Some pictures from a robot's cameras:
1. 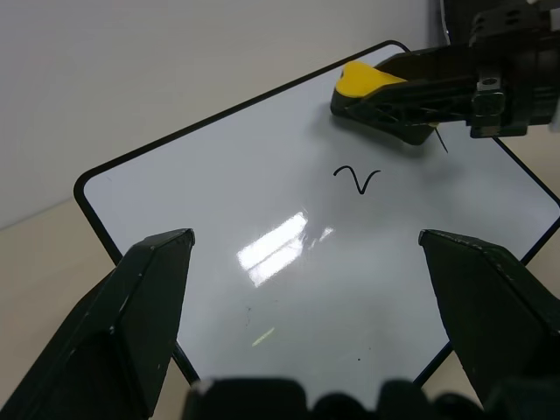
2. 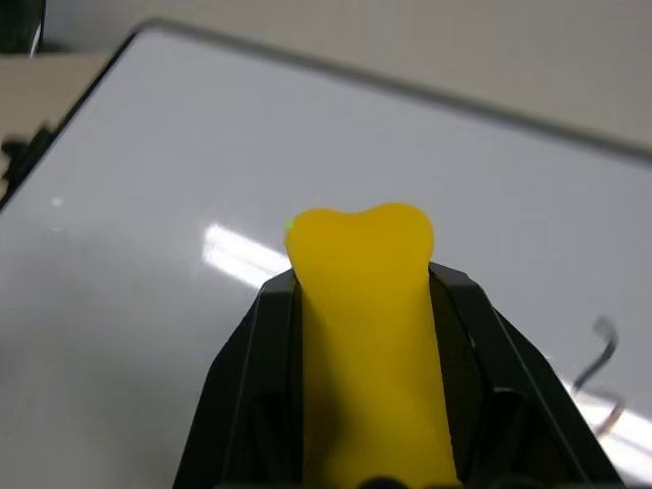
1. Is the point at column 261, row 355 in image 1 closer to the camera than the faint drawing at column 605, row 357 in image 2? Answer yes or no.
No
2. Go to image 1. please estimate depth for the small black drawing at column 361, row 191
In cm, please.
21.8cm
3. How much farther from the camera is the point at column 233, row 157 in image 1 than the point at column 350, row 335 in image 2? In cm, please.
12.5cm
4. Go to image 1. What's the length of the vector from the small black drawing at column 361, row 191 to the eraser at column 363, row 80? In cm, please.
6.9cm
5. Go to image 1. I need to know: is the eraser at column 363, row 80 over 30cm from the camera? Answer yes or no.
No
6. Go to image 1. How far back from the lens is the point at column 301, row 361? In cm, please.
17.0cm
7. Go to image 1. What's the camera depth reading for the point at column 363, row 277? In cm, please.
19.4cm
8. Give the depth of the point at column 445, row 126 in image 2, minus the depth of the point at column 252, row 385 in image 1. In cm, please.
9.8cm
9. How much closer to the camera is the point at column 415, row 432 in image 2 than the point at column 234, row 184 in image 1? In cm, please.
12.5cm
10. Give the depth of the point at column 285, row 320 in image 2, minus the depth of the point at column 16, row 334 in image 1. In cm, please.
-21.7cm
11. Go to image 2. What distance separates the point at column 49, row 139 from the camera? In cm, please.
17.9cm
